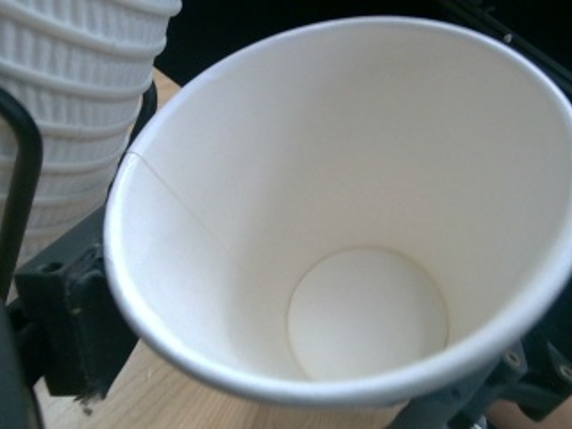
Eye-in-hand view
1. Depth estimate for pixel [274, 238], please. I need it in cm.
About 12.0 cm.
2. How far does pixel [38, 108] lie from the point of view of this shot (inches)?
About 4.7 in.
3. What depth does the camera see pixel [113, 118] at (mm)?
About 139 mm.
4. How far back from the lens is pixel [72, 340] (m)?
About 0.066 m.
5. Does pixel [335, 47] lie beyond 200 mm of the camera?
No.
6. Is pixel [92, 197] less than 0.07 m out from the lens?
No.
